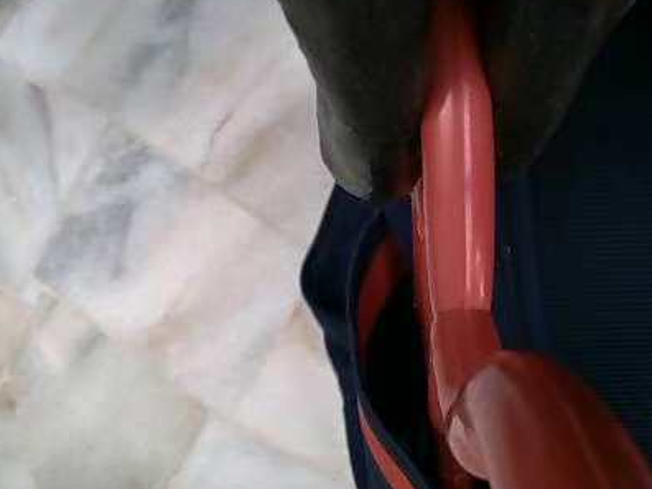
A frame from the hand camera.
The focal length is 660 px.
the surface at [284, 376] depth: 89.3cm.
the surface at [104, 349] / the surface at [284, 376] distance: 27.2cm.
est. distance the surface at [288, 223] to the surface at [193, 79]: 23.1cm.
the surface at [475, 323]–the surface at [221, 170] distance: 83.5cm.
distance camera to the surface at [288, 223]: 86.3cm.
the surface at [193, 79] depth from viewpoint: 87.6cm.
lens-to-surface at [221, 170] distance: 88.1cm.
closest between the surface at [104, 349] and the surface at [475, 323]: The surface at [475, 323].
